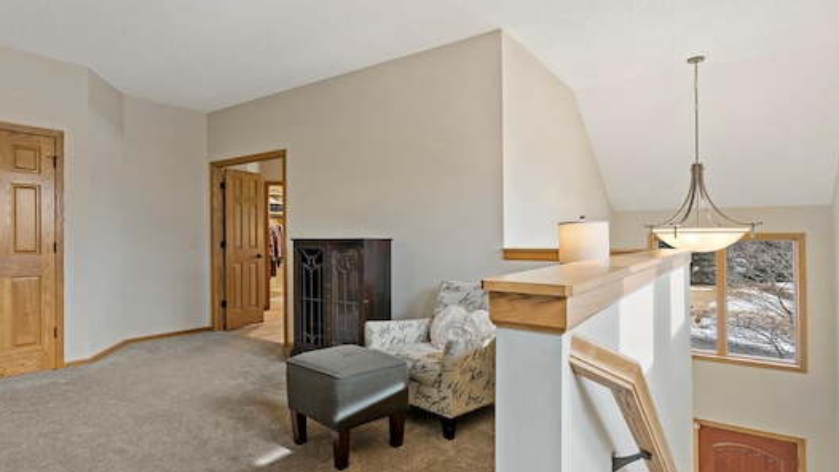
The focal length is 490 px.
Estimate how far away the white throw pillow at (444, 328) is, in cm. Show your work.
Opposite edges: (461, 306), (431, 343)
Physical size ≈ 32.7 cm
Size in the image = √((461 - 431)² + (343 - 306)²) = 48 px
Depth = focal length × physical size / size in the image = 490 × 32.7 / 48 = 333.8 cm
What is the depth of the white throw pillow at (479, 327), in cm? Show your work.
Opposite edges: (471, 312), (493, 339)
Physical size ≈ 23.0 cm
Size in the image = √((493 - 471)² + (339 - 312)²) = 35 px
Depth = focal length × physical size / size in the image = 490 × 23.0 / 35 = 322.0 cm
